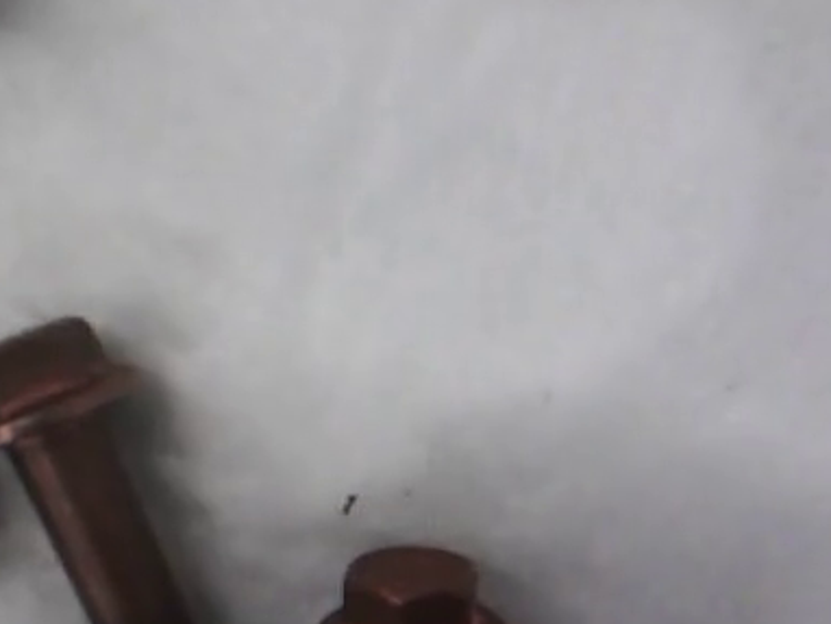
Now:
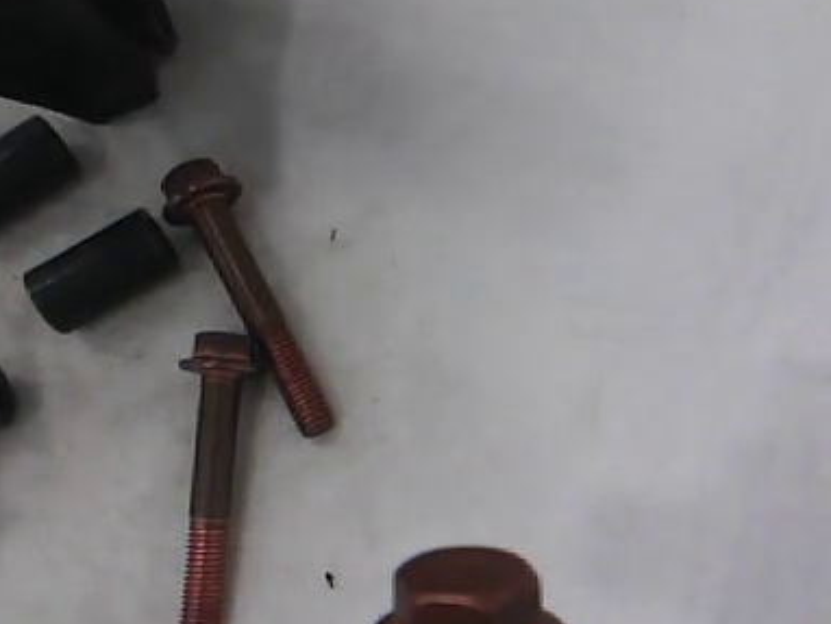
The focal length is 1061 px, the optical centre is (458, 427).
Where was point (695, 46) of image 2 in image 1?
out of view
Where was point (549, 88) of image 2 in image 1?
out of view
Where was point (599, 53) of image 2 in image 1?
out of view
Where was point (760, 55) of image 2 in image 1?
out of view
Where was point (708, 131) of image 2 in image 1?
out of view
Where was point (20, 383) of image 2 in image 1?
out of view
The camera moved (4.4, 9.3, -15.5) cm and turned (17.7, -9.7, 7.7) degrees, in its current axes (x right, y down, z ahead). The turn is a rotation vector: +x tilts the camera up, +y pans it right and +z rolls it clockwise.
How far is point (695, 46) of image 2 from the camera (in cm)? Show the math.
Same point in image 1: out of view, so can't triangulate
Estimated depth ~ 26.4 cm
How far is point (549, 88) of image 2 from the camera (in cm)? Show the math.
Same point in image 1: out of view, so can't triangulate
Estimated depth ~ 26.6 cm
